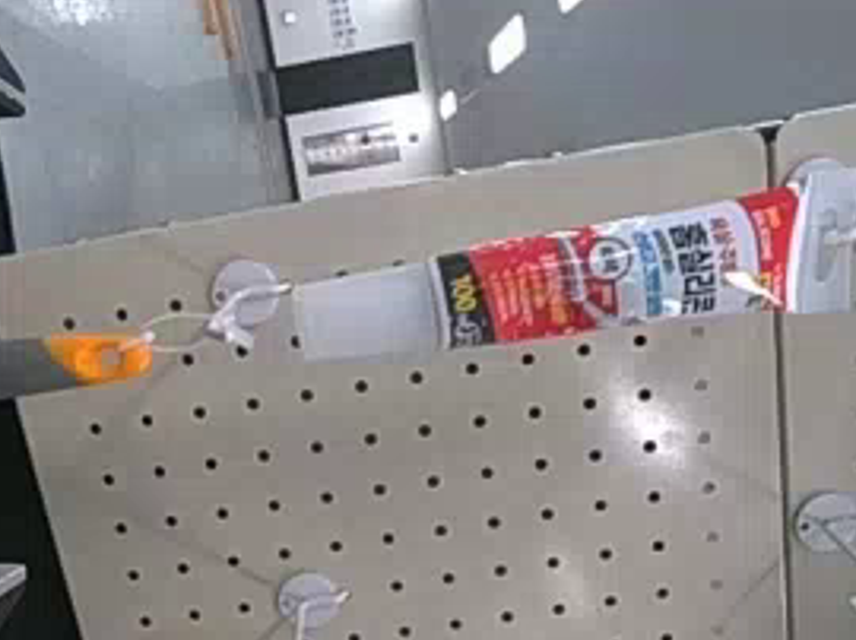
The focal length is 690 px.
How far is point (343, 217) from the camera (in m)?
0.343
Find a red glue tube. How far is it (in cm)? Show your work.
Pixel: (740, 255)
Edges: (294, 305), (848, 236)
Size in pixels = sqrt((848 - 294)^2 + (305 - 236)^2) = 558 px
Real size: about 20.6 cm
Distance = focal length * real size / size in pixels = 690 * 20.6 / 558 = 25.5 cm
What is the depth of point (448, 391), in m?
0.359
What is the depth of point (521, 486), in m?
0.368
